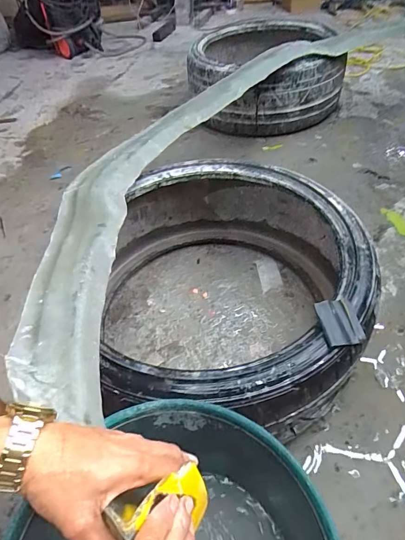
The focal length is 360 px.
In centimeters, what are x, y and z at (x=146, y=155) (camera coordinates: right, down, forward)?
(-13.1, -26.8, 85.4)

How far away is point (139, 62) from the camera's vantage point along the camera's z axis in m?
2.39

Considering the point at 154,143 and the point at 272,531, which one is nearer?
the point at 272,531

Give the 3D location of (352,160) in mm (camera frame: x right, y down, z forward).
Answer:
(537, -394, 1313)

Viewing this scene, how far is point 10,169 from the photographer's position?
1.48 meters

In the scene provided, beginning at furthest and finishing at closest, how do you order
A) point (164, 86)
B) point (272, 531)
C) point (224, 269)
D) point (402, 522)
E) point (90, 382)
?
1. point (164, 86)
2. point (224, 269)
3. point (402, 522)
4. point (272, 531)
5. point (90, 382)

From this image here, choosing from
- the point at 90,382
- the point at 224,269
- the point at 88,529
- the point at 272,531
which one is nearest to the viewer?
the point at 88,529

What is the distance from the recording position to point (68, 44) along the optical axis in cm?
240.1

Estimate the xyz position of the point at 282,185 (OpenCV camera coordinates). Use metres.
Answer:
(0.182, -0.192, 0.829)

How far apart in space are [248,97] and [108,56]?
1543 millimetres

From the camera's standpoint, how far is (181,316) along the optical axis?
899mm

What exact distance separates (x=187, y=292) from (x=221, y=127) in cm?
86.6

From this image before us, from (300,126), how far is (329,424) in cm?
116.7

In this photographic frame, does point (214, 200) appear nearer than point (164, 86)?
Yes

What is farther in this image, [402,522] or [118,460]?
[402,522]

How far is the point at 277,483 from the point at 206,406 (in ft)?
0.65

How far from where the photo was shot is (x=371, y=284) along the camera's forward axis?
603mm

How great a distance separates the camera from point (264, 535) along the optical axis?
0.49 metres

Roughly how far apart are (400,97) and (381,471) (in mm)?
1615

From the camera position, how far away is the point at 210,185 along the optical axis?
98.2cm

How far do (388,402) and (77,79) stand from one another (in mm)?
2397

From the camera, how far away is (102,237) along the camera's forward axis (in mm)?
670

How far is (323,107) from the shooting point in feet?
4.87
